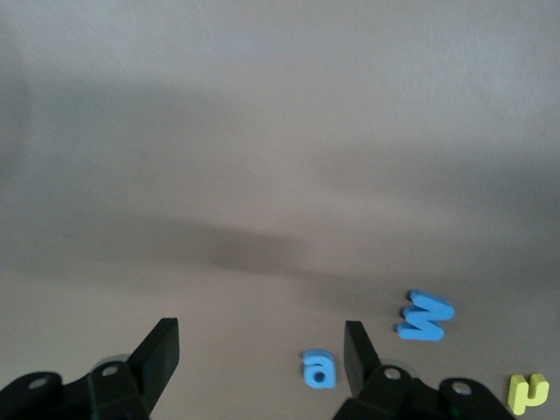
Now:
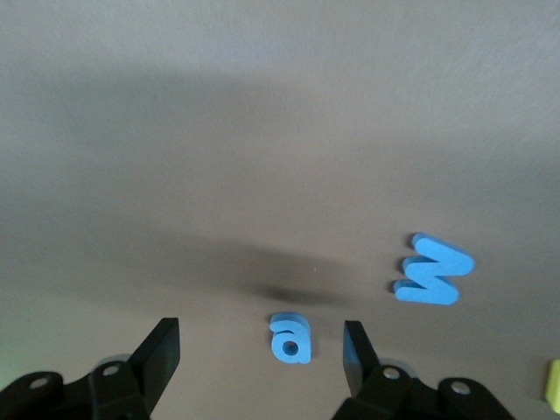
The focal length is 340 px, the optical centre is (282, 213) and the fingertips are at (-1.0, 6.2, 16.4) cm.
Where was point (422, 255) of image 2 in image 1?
[417, 306]
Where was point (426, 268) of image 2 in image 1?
[421, 315]
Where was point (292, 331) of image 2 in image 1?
[321, 364]
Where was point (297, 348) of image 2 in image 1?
[324, 377]
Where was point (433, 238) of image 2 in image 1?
[424, 294]
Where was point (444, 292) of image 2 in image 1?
[434, 332]
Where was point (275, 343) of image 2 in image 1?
[307, 373]
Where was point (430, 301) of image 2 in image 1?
[425, 338]
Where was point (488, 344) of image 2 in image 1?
[466, 367]
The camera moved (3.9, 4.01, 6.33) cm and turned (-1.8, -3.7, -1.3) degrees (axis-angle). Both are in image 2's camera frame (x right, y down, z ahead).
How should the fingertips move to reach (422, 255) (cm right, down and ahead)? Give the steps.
Same point in image 1: (417, 306)
Lens distortion: small
With the camera's turn undone = (417, 306) rotated by (1.8, 3.7, 1.3) degrees = (440, 300)
Shift in y = 300 − 255 = 45 px
Pixels from centre = 300 − 213 = 87 px
Depth = (focal length × move down − pixels from centre × move ahead) / shift = (340 × 4.01 − 87 × 6.33) / 45 = (1363.4 − 550.71) / 45 = 812.69 / 45 = 18.1 cm
Right of the camera = (x − centre x) × depth / focal length = (422 − 282) × 18.1 / 340 = 7.5 cm
Down from the camera = (y − centre y) × depth / focal length = (255 − 213) × 18.1 / 340 = 2.2 cm
Offset = (right, down, depth) − fingertips = (7.5, 2.2, 18.1) − (-1.0, 6.2, 16.4) = (8.5, -4.0, 1.7) cm
Would the fingertips close on that exact spot? no
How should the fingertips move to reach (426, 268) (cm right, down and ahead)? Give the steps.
Same point in image 1: (421, 315)
Lens distortion: small
With the camera's turn undone = (421, 315) rotated by (1.8, 3.7, 1.3) degrees = (444, 310)
Shift in y = 310 − 268 = 42 px
Pixels from centre = 310 − 213 = 97 px
Depth = (focal length × move down − pixels from centre × move ahead) / shift = (340 × 4.01 − 97 × 6.33) / 42 = (1363.4 − 614.01) / 42 = 749.39 / 42 = 17.8 cm
Right of the camera = (x − centre x) × depth / focal length = (426 − 282) × 17.8 / 340 = 7.5 cm
Down from the camera = (y − centre y) × depth / focal length = (268 − 213) × 17.8 / 340 = 2.9 cm
Offset = (right, down, depth) − fingertips = (7.5, 2.9, 17.8) − (-1.0, 6.2, 16.4) = (8.5, -3.3, 1.4) cm
Would the fingertips close on that exact spot? no
